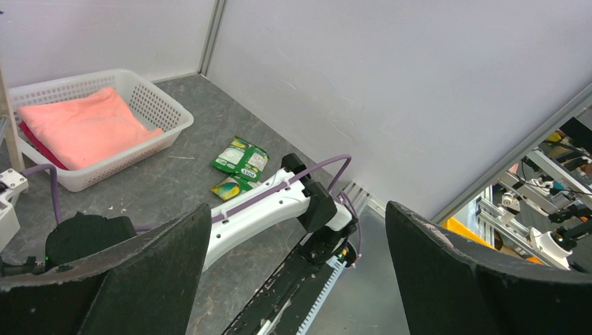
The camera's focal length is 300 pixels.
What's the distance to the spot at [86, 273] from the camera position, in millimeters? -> Approximately 68 millimeters
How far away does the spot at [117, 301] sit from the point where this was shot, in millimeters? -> Approximately 73 millimeters
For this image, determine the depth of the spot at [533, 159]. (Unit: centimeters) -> Approximately 108.2 centimeters
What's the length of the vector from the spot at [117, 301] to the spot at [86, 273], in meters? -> Approximately 0.011 meters
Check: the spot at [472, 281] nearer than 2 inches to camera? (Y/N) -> N
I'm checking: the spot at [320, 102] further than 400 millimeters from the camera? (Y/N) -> Y
